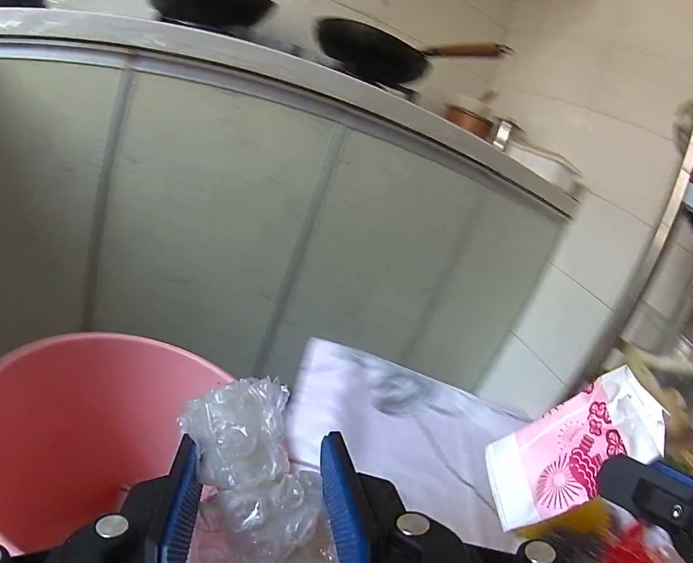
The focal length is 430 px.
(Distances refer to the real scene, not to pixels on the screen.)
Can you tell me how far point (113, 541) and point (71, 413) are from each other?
311 millimetres

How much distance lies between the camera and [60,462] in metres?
0.298

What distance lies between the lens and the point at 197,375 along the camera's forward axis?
32.9 cm

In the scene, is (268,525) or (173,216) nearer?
(268,525)

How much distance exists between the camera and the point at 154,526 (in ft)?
0.226

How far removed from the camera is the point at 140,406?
333 mm

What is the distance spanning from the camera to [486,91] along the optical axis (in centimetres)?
137.0

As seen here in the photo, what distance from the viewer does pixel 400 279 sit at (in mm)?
1007

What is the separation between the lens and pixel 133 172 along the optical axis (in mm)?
659

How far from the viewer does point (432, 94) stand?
4.658 feet

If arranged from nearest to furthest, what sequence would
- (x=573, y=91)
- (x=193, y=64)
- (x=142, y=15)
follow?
(x=193, y=64) < (x=142, y=15) < (x=573, y=91)

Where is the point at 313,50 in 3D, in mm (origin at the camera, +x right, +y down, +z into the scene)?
(-70, -724, 1202)

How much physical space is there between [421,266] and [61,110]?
2.699 ft

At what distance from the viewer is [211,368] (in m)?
0.329

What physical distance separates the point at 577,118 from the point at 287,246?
1013mm

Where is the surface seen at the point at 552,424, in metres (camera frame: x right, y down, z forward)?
(0.100, 0.062, 0.179)

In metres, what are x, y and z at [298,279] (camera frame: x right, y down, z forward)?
(-0.100, -0.005, 0.901)

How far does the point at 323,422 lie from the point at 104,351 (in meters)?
0.191

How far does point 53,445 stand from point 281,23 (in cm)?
125.5

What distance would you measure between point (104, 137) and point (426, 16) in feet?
3.876

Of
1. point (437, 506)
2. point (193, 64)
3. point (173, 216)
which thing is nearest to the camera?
point (437, 506)

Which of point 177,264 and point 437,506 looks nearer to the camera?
point 437,506

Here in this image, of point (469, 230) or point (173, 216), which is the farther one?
point (469, 230)
